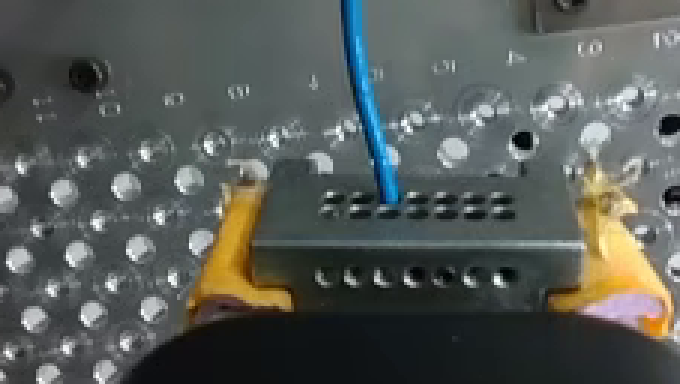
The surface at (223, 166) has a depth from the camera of 28.1 cm.
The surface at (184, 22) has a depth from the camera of 27.4 cm.
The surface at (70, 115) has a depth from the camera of 28.7 cm.
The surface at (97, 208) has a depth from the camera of 29.4 cm.
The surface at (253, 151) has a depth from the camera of 27.9 cm.
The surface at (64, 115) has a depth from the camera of 28.7 cm.
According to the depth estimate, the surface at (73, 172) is 29.2 cm from the camera.
